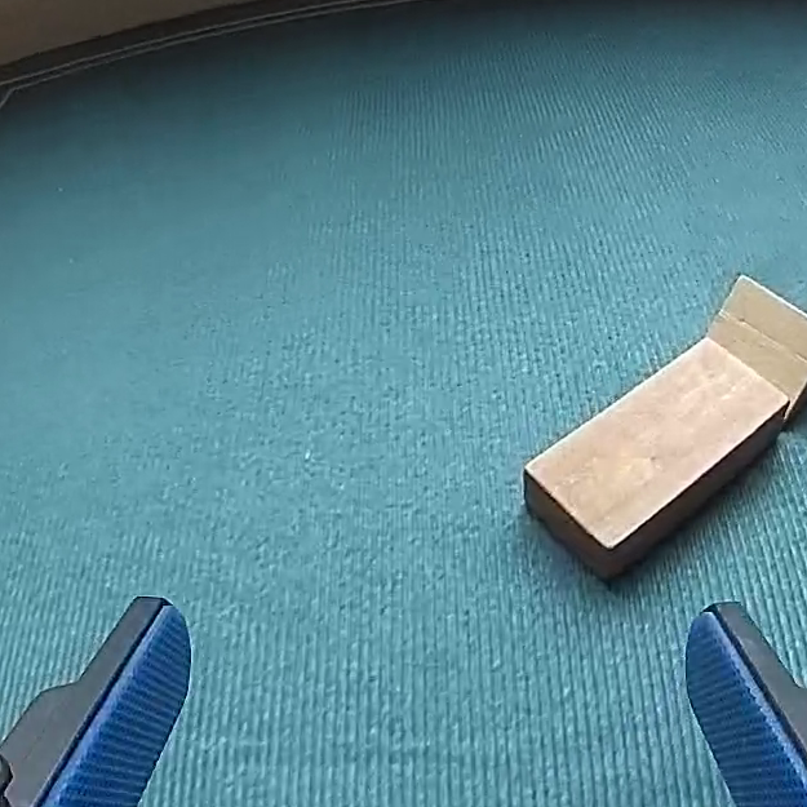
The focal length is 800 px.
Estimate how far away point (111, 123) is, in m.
0.326
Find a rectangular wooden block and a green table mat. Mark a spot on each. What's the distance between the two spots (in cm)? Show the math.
Rectangular wooden block: at (660, 460), depth ≈ 16.4 cm
Green table mat: at (382, 242), depth ≈ 24.5 cm
Difference in the image plane ≈ 8.9 cm
Depth difference = 24.5 − 16.4 = 8.1 cm
Total distance = √(difference in the image plane² + depth difference²) = √(8.9² + 8.1²) = 12.0 cm
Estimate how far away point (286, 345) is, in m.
0.220
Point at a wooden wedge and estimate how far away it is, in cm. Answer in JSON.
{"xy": [780, 329], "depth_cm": 18.3}
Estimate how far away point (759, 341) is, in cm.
18.6
